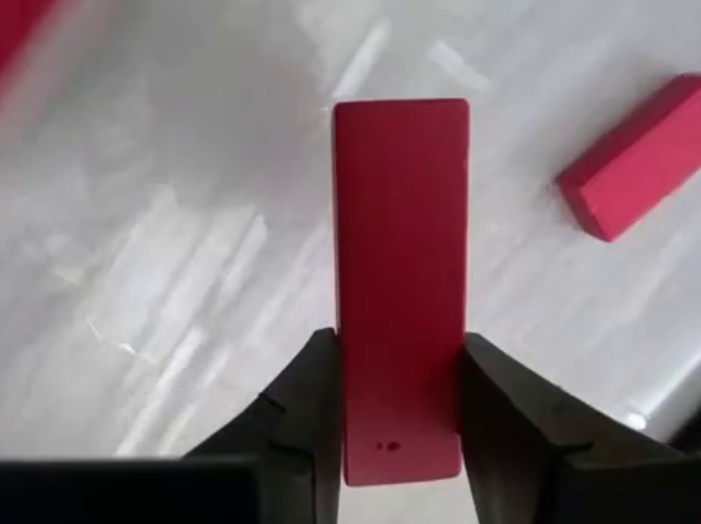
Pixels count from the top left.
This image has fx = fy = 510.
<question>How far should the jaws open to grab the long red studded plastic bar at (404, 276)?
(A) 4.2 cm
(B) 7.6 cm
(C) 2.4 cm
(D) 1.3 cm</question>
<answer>(C) 2.4 cm</answer>
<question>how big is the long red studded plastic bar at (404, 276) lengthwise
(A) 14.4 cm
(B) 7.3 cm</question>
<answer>(B) 7.3 cm</answer>
